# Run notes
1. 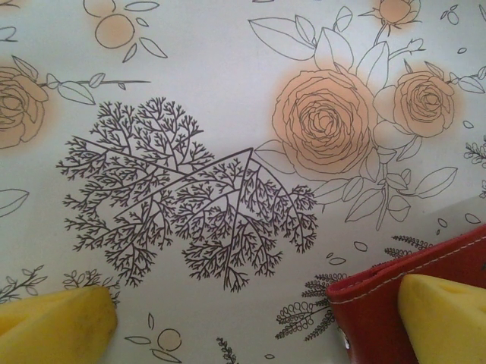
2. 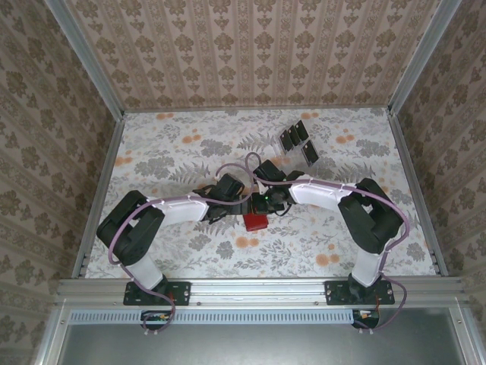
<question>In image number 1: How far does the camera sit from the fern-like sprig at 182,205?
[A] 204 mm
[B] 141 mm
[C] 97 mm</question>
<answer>C</answer>
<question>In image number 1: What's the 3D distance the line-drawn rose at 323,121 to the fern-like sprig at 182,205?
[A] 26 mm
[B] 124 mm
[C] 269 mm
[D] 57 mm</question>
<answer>D</answer>
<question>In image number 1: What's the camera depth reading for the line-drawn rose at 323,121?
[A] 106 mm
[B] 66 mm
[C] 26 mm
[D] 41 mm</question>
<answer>A</answer>
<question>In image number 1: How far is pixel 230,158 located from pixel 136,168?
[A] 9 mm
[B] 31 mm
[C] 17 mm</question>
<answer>B</answer>
